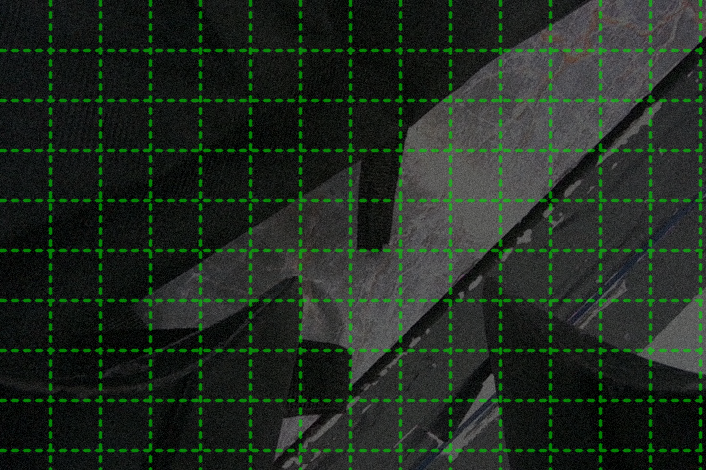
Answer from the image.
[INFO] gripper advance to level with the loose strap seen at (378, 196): 1.8 in
